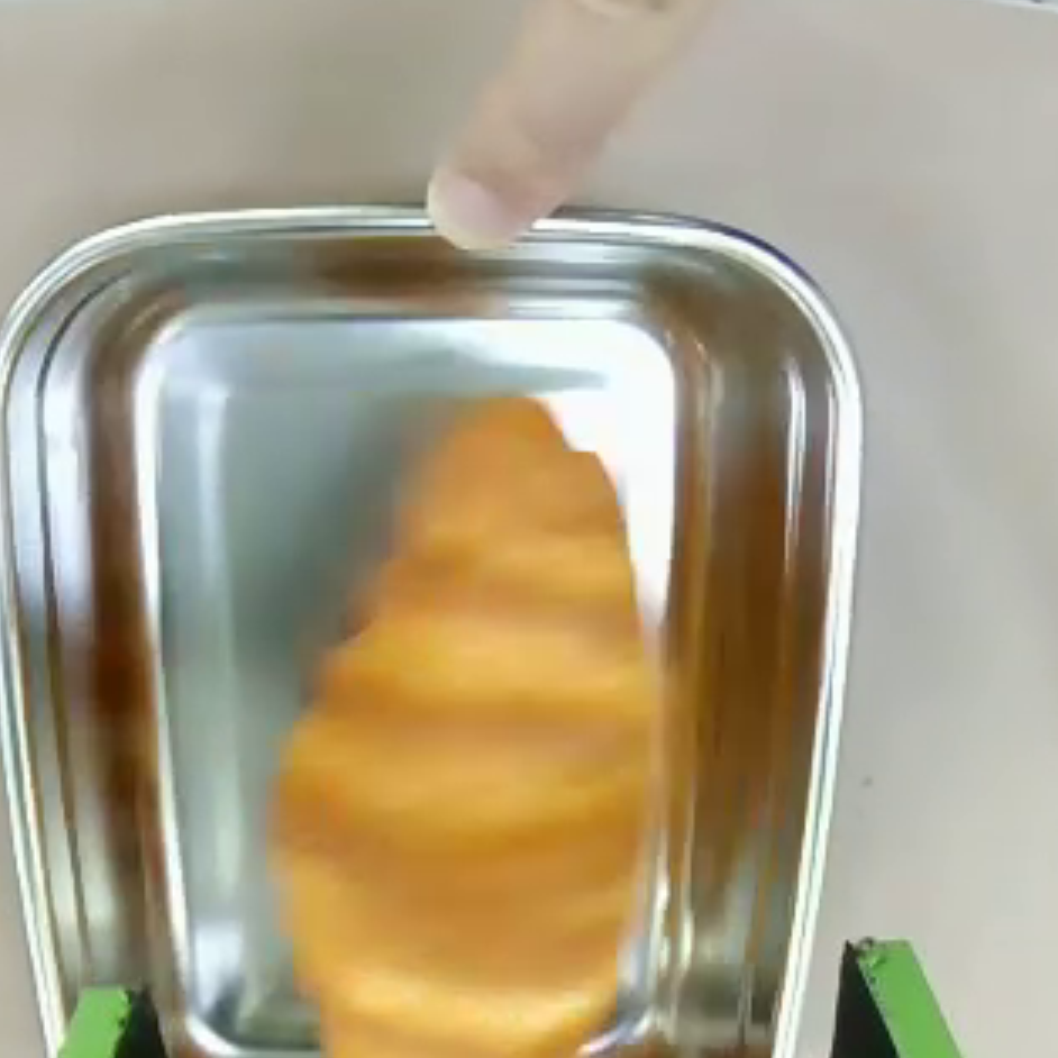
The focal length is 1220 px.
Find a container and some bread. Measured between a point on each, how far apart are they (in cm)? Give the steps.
Container: at (217, 385), depth ≈ 22.1 cm
Bread: at (473, 746), depth ≈ 17.4 cm
Offset in the image plane ≈ 7.6 cm
Depth offset = 22.1 - 17.4 = 4.7 cm
Total distance = √(offset in the image plane² + depth offset²) = √(7.6² + 4.7²) = 8.9 cm
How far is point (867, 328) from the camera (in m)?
0.22
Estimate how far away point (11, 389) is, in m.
0.17
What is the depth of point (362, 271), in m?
0.20
